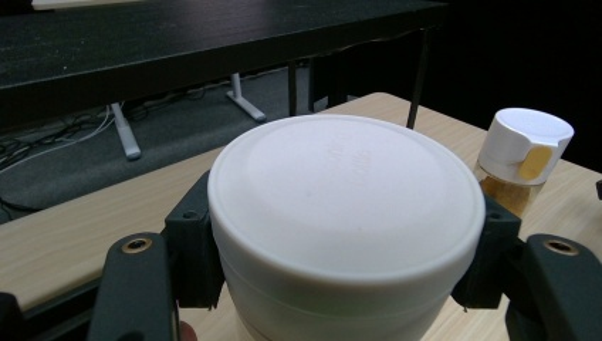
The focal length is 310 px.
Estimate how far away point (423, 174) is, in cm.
7.5
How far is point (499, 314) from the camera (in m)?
0.262
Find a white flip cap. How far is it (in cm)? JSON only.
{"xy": [526, 159], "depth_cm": 26.0}
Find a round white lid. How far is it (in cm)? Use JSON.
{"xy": [348, 206], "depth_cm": 6.5}
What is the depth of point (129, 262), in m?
0.063
